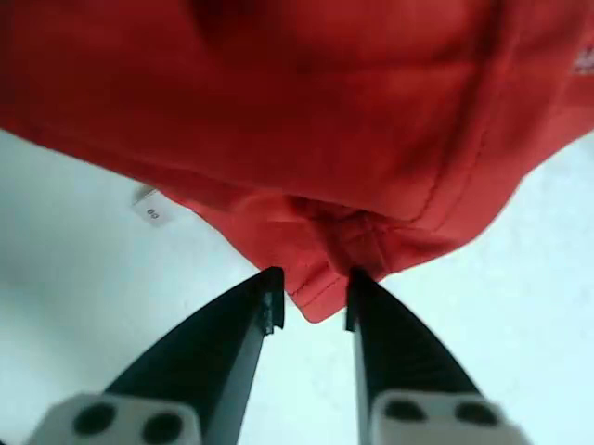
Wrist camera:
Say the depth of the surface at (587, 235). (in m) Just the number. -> 0.169
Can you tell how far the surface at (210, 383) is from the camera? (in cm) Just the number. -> 8.4
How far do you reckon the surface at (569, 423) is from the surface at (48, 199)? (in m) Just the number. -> 0.255
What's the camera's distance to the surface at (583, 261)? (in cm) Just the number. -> 17.3
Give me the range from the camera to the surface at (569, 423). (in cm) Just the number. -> 20.3
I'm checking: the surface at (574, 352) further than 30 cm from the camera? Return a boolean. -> false
